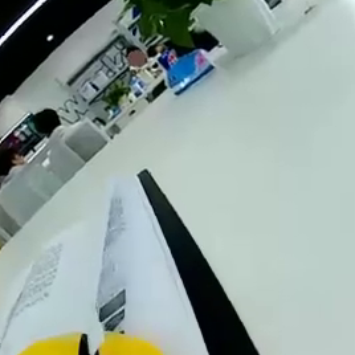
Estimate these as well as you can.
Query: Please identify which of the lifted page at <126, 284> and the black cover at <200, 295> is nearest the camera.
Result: The black cover.
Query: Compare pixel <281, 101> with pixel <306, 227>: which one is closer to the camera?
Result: Pixel <306, 227>.
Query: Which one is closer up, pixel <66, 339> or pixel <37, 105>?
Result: Pixel <66, 339>.
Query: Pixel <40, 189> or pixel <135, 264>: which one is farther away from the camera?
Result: Pixel <40, 189>.
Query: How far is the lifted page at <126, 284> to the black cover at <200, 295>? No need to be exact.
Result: 6cm.
